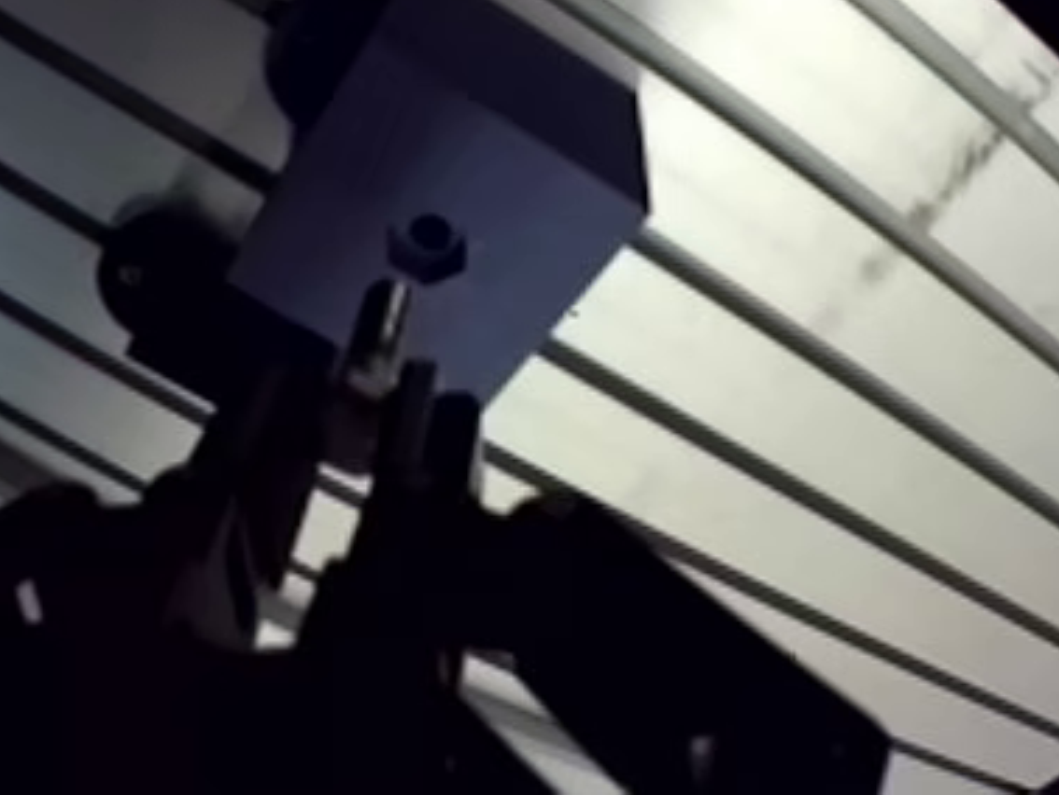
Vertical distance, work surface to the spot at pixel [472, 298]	7.0 cm.
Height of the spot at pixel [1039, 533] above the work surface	0.0 cm.
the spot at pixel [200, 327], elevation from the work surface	1.9 cm.
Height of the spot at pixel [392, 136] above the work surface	7.0 cm.
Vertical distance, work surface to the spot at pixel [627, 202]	7.0 cm.
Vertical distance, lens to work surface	28.4 cm.
